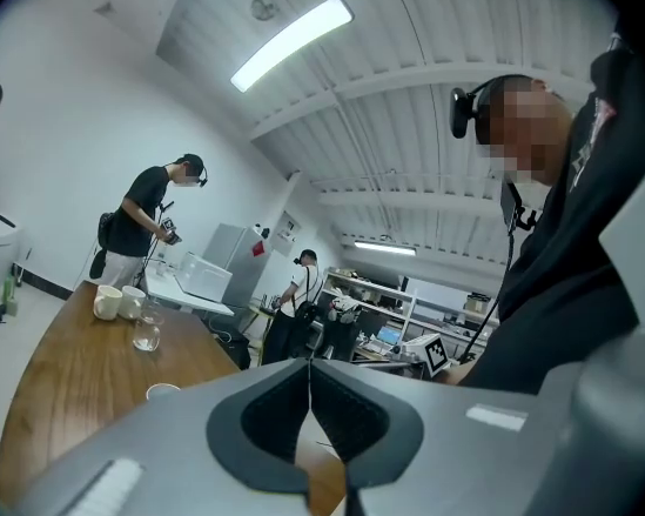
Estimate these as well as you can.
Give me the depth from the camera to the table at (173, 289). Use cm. 92.7cm
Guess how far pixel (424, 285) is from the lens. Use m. 3.844m
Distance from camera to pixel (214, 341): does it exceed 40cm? yes
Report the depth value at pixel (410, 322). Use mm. 3052mm
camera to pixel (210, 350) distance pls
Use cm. 54.5cm
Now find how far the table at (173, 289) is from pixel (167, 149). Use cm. 155.8cm
